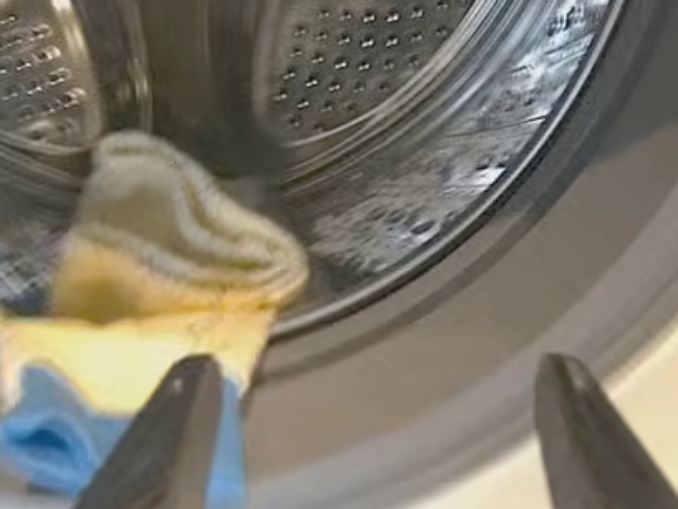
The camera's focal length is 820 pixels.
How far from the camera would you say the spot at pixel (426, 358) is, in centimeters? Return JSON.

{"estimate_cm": 24}

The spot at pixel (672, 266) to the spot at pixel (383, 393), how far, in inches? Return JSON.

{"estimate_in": 3}

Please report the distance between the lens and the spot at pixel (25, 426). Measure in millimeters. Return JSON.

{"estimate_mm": 209}

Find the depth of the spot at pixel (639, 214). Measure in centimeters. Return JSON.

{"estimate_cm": 19}

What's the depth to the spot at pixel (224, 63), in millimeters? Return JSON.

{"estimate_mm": 499}

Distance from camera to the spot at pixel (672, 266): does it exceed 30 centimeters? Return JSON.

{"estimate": false}

